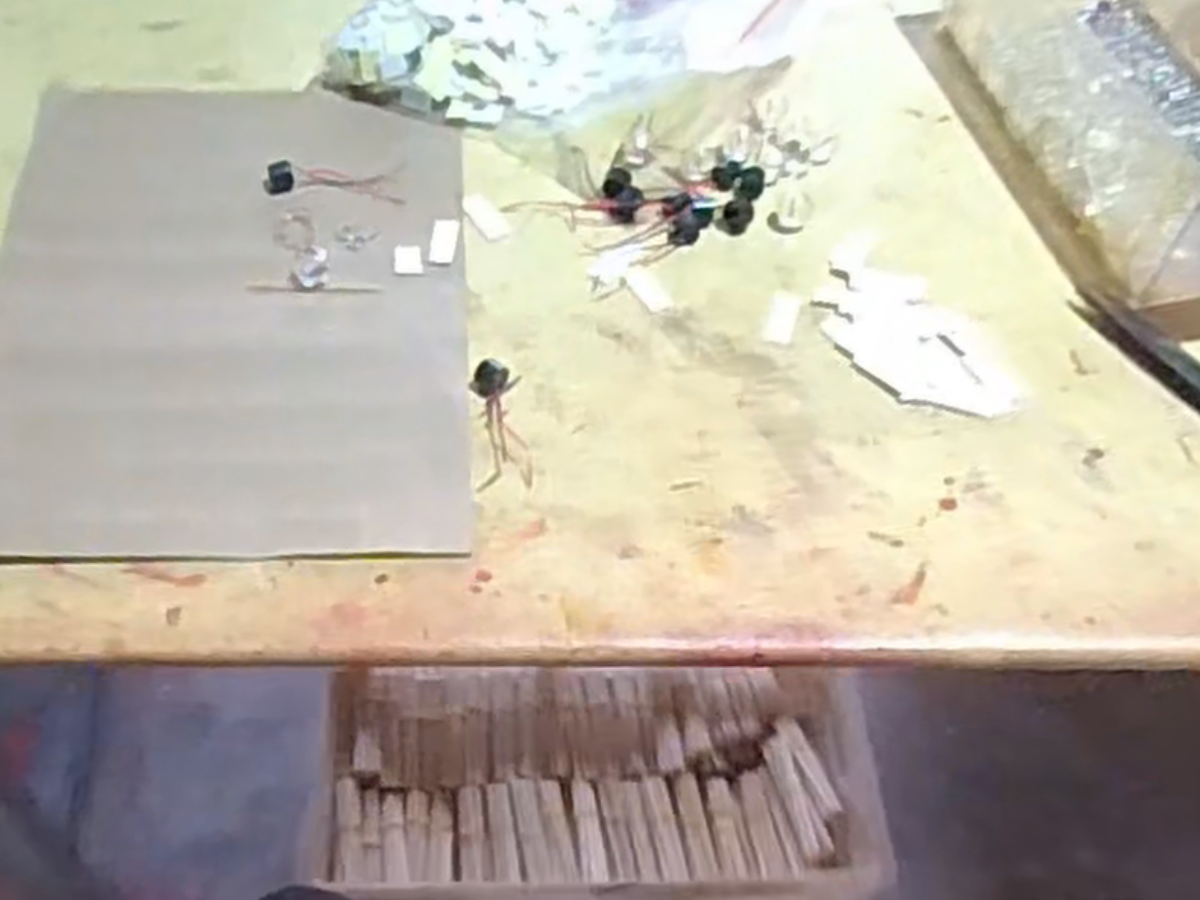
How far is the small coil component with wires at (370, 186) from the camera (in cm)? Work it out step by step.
Endpoints: (263, 188), (403, 199)
Actual size ≈ 6.5 cm
Apparent size = √((403 - 263)² + (199 - 188)²) = 140 px
Focal length ≈ 1200 px
Distance from the camera = focal length × actual size / apparent size = 1200 × 6.5 / 140 = 55.7 cm
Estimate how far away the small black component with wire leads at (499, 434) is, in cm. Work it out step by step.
Endpoints: (485, 358), (501, 475)
Actual size ≈ 4.7 cm
Apparent size = √((501 - 485)² + (475 - 358)²) = 118 px
Distance from the camera = focal length × actual size / apparent size = 1200 × 4.7 / 118 = 47.8 cm
